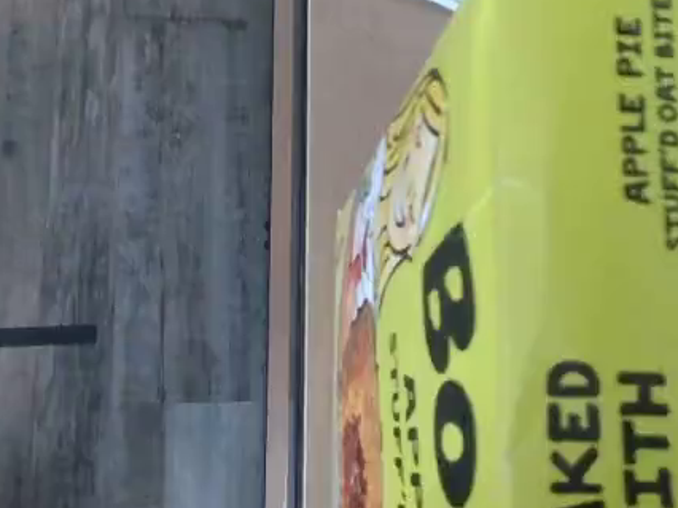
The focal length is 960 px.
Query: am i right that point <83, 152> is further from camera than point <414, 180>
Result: Yes
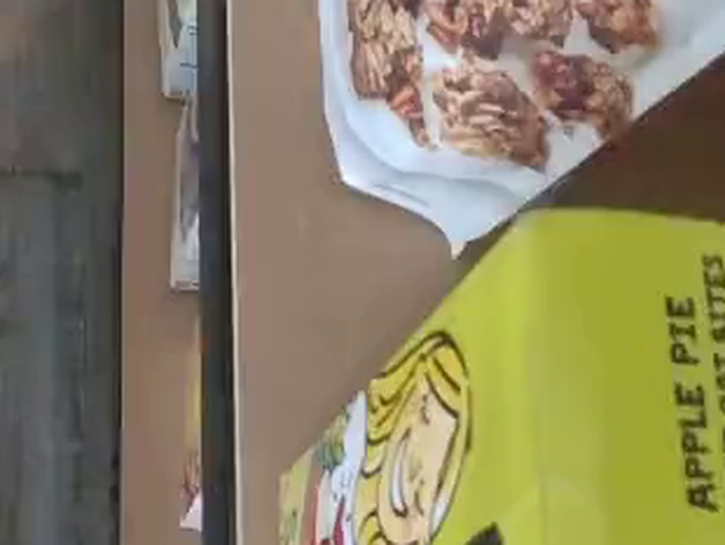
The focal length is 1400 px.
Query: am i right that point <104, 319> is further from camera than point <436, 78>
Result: Yes
